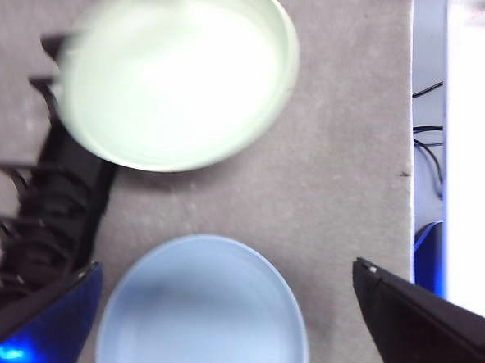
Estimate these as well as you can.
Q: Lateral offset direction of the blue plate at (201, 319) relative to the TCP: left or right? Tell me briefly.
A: Looks like left.
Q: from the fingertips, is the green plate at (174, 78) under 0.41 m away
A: Yes.
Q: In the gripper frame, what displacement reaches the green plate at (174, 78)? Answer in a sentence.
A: Go 0.055 m left, 0.053 m up and 0.279 m forward.
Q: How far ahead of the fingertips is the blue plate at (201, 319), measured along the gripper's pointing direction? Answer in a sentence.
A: That'd be 0.183 m.
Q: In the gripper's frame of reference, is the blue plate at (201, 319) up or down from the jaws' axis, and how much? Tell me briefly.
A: Around 0.167 m down, I think.
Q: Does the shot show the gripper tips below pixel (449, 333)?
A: No.
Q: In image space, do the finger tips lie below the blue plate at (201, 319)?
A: No.
